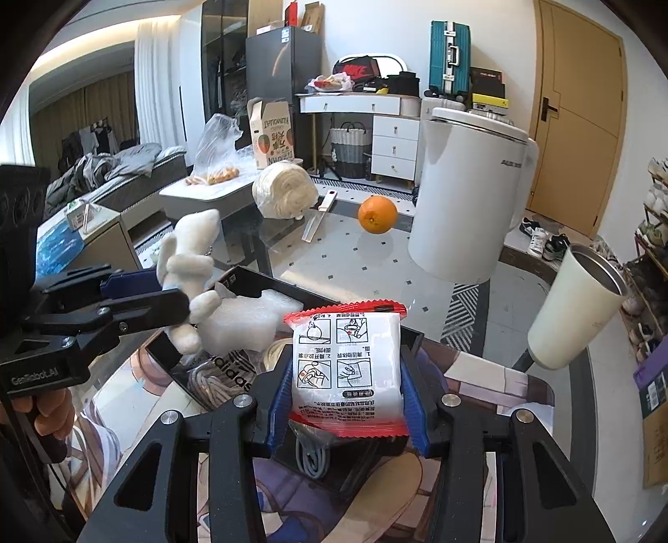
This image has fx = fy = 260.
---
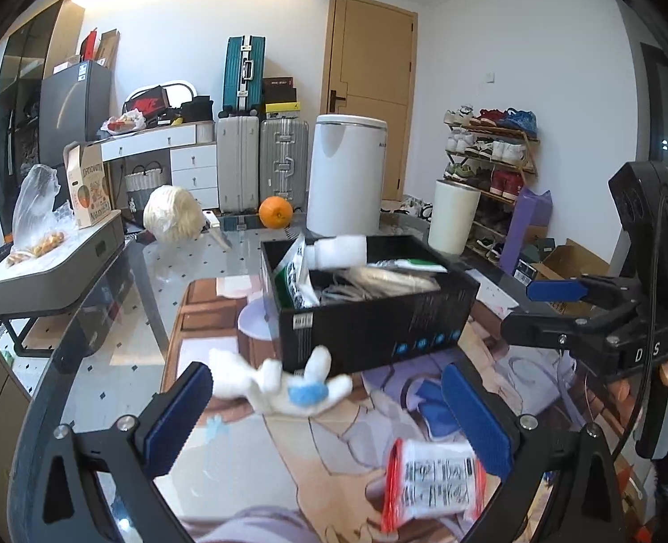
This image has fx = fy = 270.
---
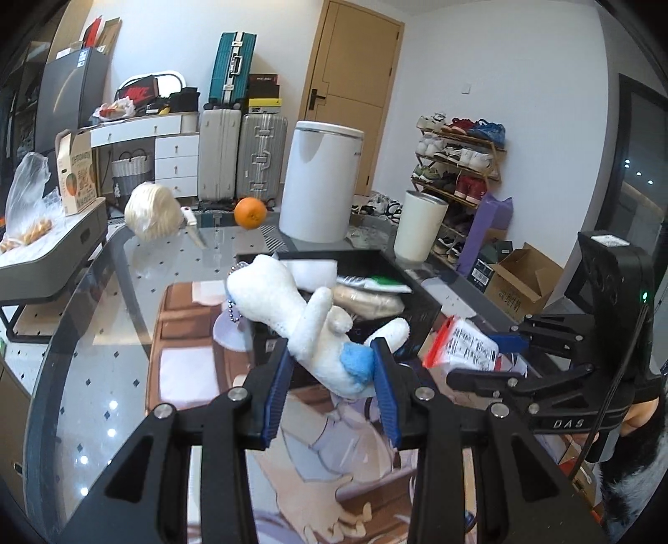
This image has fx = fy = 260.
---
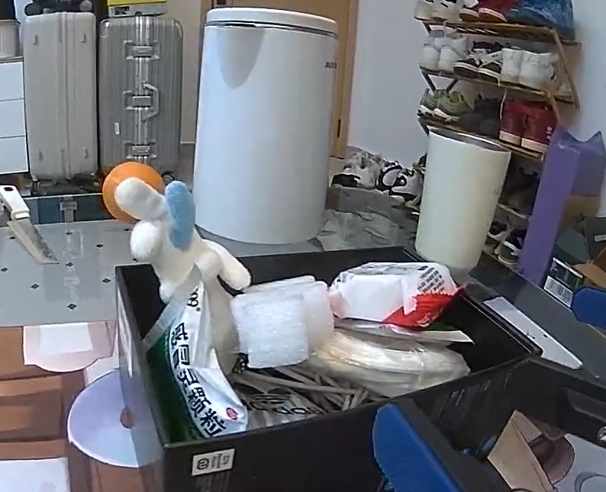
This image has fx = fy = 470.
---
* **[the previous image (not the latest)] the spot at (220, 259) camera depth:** 376 mm.
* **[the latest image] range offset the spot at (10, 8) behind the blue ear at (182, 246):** 1257 mm.
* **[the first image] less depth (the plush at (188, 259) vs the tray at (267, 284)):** The plush.
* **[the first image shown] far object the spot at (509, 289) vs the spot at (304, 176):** The spot at (304, 176).
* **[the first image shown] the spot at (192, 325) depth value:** 120 mm.
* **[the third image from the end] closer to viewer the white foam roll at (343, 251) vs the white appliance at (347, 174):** The white foam roll.
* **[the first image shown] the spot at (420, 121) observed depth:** 1435 mm.
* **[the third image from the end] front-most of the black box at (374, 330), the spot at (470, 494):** The spot at (470, 494).
